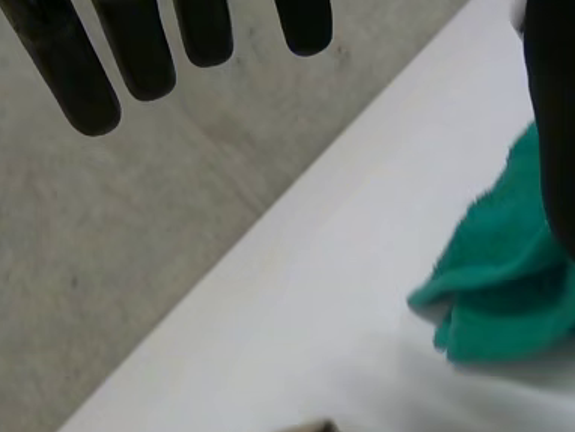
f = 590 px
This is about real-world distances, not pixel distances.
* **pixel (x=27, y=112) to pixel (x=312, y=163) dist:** 0.327 m
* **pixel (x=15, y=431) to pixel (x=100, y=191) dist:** 0.266 m
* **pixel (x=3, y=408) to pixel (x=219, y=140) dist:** 0.368 m
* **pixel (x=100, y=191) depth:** 0.644 m
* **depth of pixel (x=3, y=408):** 0.618 m
